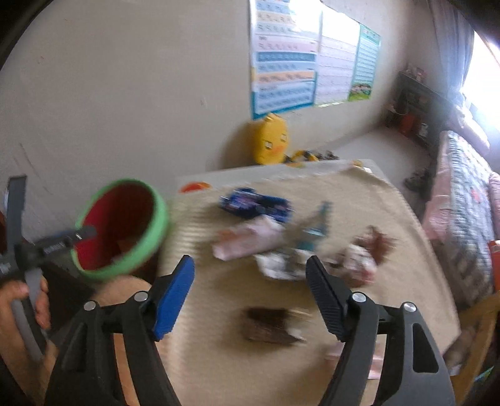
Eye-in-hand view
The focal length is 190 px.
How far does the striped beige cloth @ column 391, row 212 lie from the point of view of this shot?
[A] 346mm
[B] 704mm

[A]

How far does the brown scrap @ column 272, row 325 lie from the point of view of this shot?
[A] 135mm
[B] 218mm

[B]

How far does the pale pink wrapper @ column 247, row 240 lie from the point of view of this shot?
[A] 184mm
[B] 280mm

[B]

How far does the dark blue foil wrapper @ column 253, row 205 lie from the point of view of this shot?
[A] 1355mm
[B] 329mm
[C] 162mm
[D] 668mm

[B]

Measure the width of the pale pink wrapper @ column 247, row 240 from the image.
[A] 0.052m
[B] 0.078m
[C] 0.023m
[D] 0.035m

[A]

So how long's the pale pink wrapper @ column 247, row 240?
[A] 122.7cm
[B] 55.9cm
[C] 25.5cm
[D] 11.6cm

[D]

